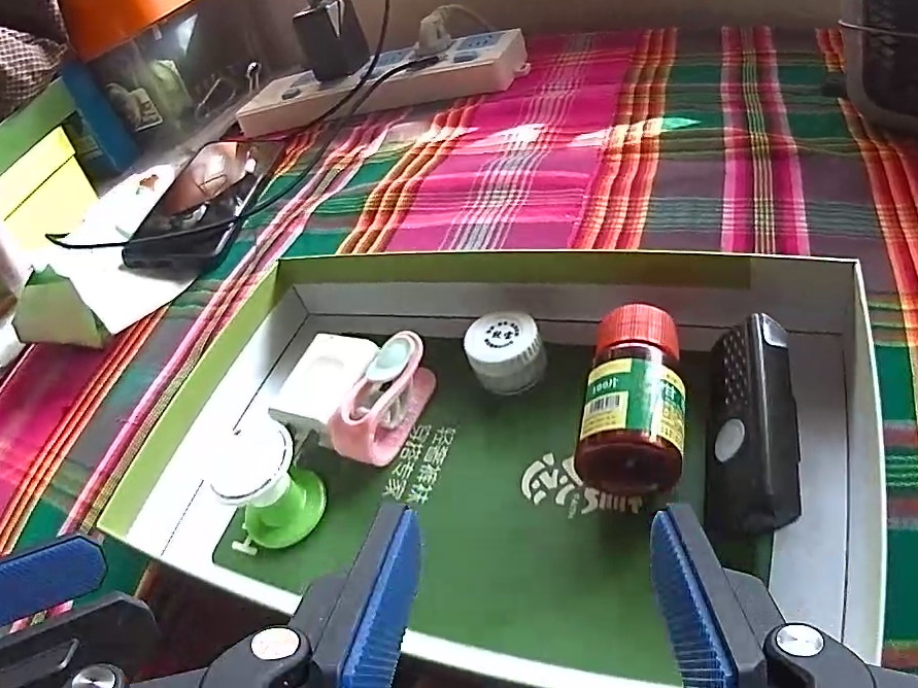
Q1. To shove the box at (164, 509) toward the middle of the image, which side of it do you press on, left or right?
A1. left

Q2. In a per-half count of items, which half's total, right or left, does the box at (164, 509) not add to?
A2. right

